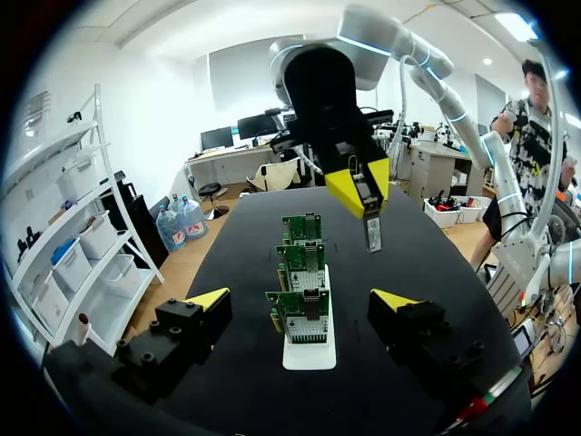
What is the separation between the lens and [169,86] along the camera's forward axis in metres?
1.753

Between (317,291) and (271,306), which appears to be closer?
(317,291)

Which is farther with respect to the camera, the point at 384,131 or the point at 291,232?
the point at 384,131

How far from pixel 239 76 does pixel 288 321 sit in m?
3.415

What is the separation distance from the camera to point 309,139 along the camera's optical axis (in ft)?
0.593

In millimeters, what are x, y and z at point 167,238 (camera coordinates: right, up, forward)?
(-1386, -174, 1660)

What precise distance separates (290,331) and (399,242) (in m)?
0.367

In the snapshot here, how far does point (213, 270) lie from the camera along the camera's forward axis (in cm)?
42.6

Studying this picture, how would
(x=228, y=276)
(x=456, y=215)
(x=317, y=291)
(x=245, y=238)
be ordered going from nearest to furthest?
(x=317, y=291)
(x=228, y=276)
(x=245, y=238)
(x=456, y=215)

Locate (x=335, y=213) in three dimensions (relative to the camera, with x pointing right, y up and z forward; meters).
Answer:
(0.117, 0.029, 0.610)

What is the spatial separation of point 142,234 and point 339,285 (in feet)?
5.941

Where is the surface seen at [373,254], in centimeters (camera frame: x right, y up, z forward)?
(17.5, -7.7, 42.2)

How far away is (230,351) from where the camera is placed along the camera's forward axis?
25.0 centimetres

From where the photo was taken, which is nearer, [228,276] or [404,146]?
[228,276]

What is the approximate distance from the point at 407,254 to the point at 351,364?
0.291 m

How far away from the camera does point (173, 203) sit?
1.801 meters

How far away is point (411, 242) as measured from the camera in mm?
439

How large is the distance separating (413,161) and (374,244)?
2.231 meters

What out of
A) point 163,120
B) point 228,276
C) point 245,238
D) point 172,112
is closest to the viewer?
point 228,276

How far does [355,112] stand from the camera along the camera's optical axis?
0.171 m

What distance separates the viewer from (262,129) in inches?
104.81

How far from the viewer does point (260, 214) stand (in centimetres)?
64.5

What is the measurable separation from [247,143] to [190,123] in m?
1.094
